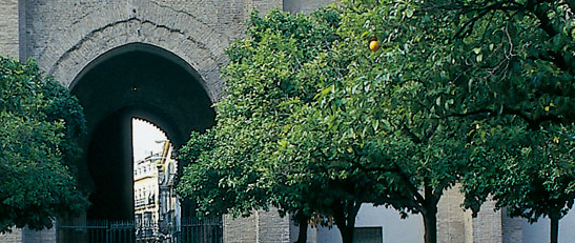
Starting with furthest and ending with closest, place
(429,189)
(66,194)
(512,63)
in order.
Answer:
1. (66,194)
2. (429,189)
3. (512,63)

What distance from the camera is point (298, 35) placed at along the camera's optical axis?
2046 centimetres

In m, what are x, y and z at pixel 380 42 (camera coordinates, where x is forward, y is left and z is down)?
(9.32, -0.70, -0.61)

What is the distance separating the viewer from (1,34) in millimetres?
27592

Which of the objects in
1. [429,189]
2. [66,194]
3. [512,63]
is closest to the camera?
[512,63]

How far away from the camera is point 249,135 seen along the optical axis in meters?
18.5

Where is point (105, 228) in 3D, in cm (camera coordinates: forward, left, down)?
(2960, 456, 270)

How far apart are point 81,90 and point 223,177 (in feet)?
35.1

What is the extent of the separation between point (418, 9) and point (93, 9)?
21.0m

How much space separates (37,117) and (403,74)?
15962mm

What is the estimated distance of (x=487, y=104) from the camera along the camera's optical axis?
8.70m

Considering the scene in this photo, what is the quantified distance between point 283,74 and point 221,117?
389 centimetres

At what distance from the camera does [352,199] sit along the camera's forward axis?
17522 millimetres

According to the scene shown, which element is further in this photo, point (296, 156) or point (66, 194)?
point (66, 194)

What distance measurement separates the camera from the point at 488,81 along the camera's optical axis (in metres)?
8.18

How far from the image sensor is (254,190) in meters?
20.6

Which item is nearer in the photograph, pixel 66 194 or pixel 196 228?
pixel 66 194

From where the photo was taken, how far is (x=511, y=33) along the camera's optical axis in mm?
8110

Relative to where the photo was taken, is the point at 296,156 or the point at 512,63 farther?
the point at 296,156

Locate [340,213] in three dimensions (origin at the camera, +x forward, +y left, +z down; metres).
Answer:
(19.14, -0.83, 1.46)

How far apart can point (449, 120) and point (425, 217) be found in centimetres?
572

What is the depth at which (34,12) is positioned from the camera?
28407mm

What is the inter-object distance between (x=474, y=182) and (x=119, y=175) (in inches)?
917
